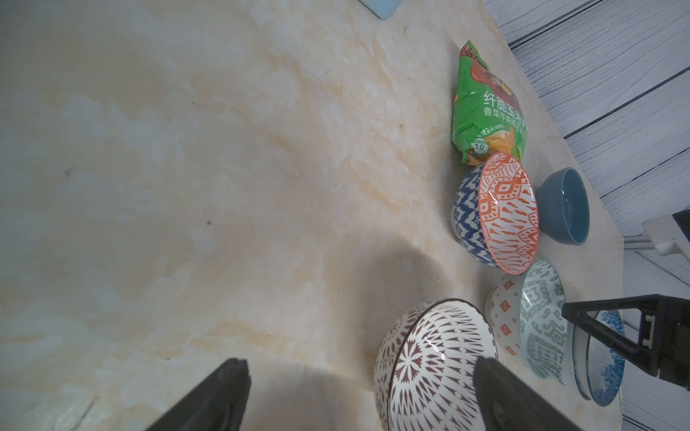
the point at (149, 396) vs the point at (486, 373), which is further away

the point at (149, 396)

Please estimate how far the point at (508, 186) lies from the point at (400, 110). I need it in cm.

about 14.7 cm

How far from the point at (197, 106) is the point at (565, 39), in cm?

about 50.9 cm

